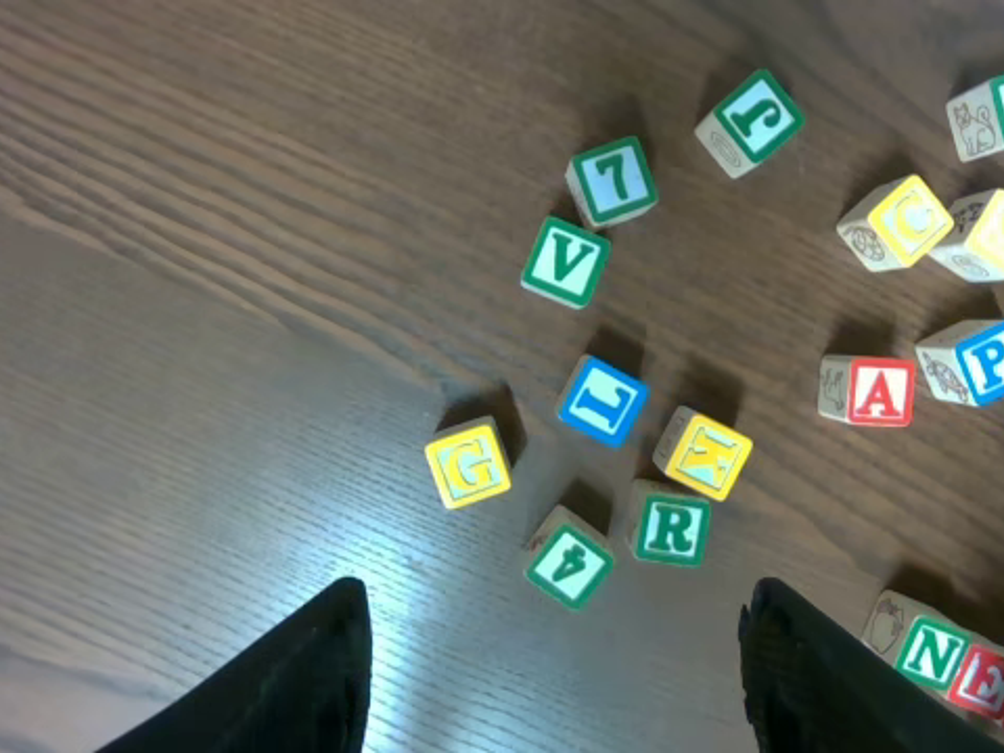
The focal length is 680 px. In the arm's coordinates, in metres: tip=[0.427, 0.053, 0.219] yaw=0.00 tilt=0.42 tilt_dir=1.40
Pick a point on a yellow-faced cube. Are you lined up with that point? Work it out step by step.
Yellow-faced cube: at (465, 450)
Going straight down, the gripper lands at: (510, 426)
Offset right in the image ≈ -0.019 m
Offset up in the image ≈ -0.007 m
Image right, in the arm's axes = (cos(yaw), sin(yaw)) = (cos(0.00), sin(0.00)) = (1.000, 0.000)
Image up, in the arm's axes = (-sin(yaw), cos(yaw)) = (0.000, 1.000)
Move = offset right · image right + offset up · image up = -0.019 · (1.000, 0.000) + (-0.007) · (0.000, 1.000) = (-0.019, -0.007) m
Target = tip + move = (0.427, 0.053) + (-0.019, -0.007) = (0.408, 0.046) m
Length of the move = √((-0.019)² + (-0.007)²) = 0.02025 m
Lined up (within 0.02 m)? 0.02025 ≥ 0.02, so no
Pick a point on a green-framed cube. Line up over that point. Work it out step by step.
Green-framed cube: at (609, 176)
Going straight down, the gripper lands at: (510, 426)
Offset right in the image ≈ 0.040 m
Offset up in the image ≈ 0.109 m
Image right, in the arm's axes = (cos(yaw), sin(yaw)) = (cos(0.00), sin(0.00)) = (1.000, 0.000)
Image up, in the arm's axes = (-sin(yaw), cos(yaw)) = (0.000, 1.000)
Move = offset right · image right + offset up · image up = 0.040 · (1.000, 0.000) + 0.109 · (0.000, 1.000) = (0.040, 0.109) m
Target = tip + move = (0.427, 0.053) + (0.040, 0.109) = (0.467, 0.162) m
Length of the move = √(0.040² + 0.109²) = 0.116 m
Lined up to begin with (within 0.02 m)? 0.116 ≥ 0.02, so no
